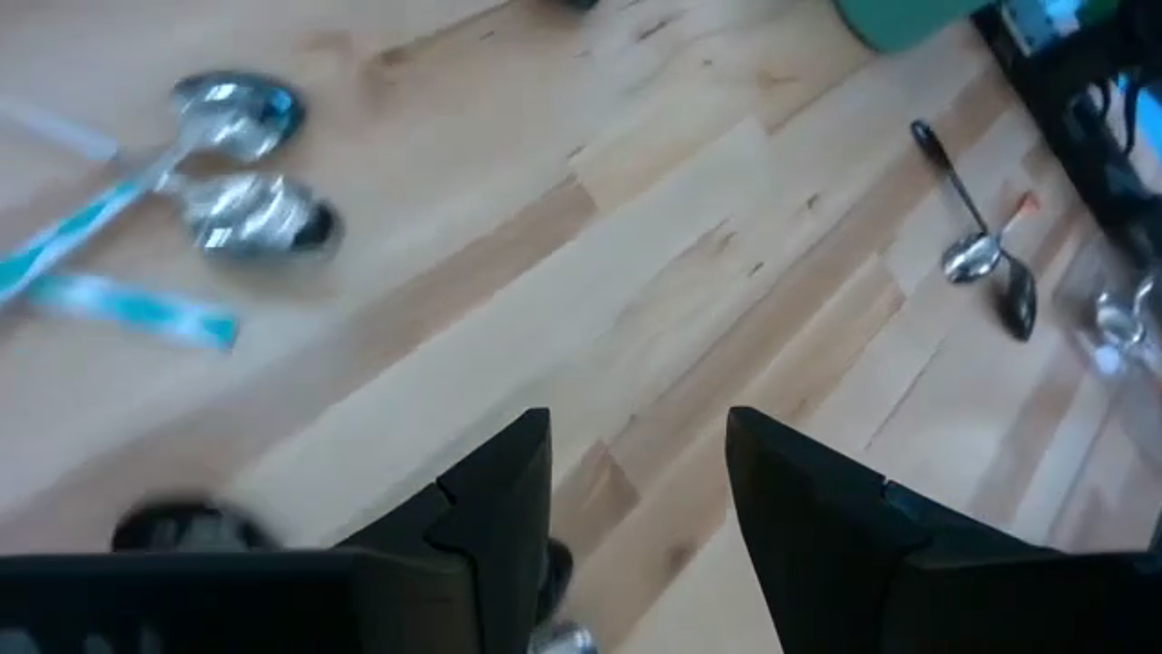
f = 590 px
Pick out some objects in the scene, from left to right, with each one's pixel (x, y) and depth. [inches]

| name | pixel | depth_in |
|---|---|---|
| teal striped straw | [177, 318] | 9.0 |
| black round object | [182, 525] | 8.0 |
| metal spoon | [244, 215] | 9.1 |
| metal spoon | [244, 117] | 10.0 |
| metal spoon | [974, 258] | 18.2 |
| black spoon | [1017, 302] | 18.6 |
| metal spoon | [1121, 326] | 20.9 |
| clear plastic container | [1133, 375] | 21.2 |

